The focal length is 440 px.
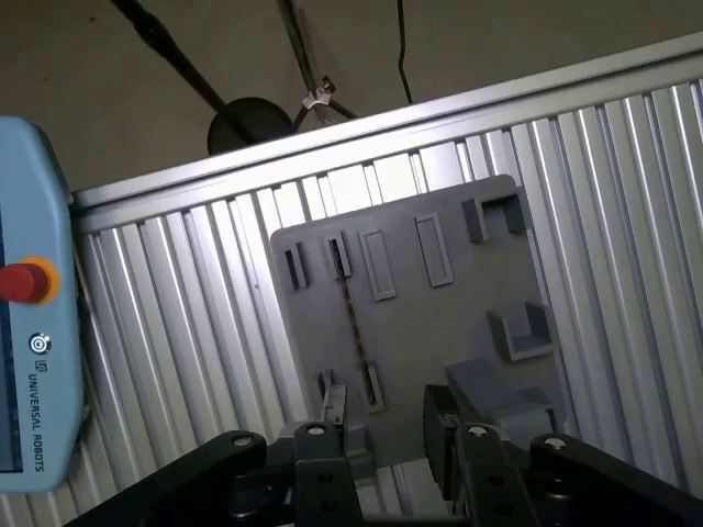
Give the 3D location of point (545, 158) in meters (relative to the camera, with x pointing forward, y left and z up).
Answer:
(0.359, -0.161, 0.091)

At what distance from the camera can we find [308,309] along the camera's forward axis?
1.180ft

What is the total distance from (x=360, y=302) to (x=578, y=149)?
22.1 centimetres

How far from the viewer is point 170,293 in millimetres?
369

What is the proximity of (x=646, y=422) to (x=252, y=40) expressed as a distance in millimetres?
1164

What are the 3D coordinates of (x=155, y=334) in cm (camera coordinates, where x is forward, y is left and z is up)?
(36.9, 16.8, -5.7)

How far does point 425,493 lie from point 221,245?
0.28 m

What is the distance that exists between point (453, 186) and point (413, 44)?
3.018 ft

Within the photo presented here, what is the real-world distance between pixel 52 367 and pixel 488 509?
0.36 meters

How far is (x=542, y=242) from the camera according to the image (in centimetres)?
36.1

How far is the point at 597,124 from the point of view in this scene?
35.6 cm

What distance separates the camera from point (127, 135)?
3.682 ft

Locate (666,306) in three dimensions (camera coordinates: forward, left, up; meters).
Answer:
(0.364, -0.266, -0.033)

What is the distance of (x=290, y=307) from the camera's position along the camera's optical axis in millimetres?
360

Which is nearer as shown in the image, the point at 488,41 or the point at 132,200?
the point at 132,200

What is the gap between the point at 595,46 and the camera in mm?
1108

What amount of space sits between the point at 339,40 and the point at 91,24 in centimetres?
64.0

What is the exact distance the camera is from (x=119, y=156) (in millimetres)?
1123

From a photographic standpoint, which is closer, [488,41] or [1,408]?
[1,408]

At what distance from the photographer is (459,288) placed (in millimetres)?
357

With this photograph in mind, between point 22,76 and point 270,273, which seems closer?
point 270,273
